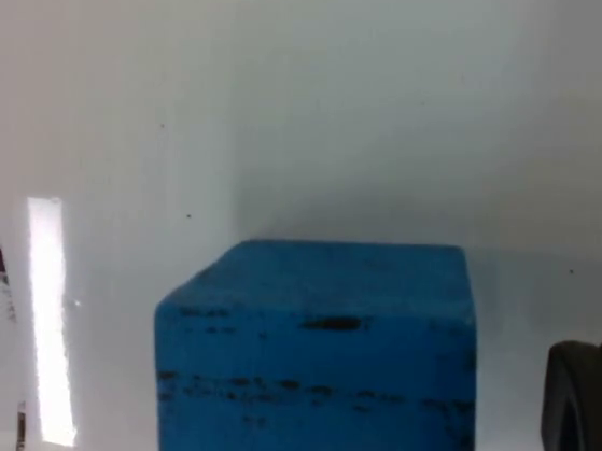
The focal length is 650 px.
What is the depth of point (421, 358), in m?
0.100
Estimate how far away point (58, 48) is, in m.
0.157
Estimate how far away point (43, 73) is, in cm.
15.9
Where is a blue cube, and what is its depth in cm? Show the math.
Location: (318, 349)
Endpoints: (155, 345), (476, 345)
Size in pixels = 476 − 155 = 321 px
Actual size ≈ 5.1 cm
Distance = focal length × actual size ÷ size in pixels = 650 × 5.1 ÷ 321 = 10.3 cm
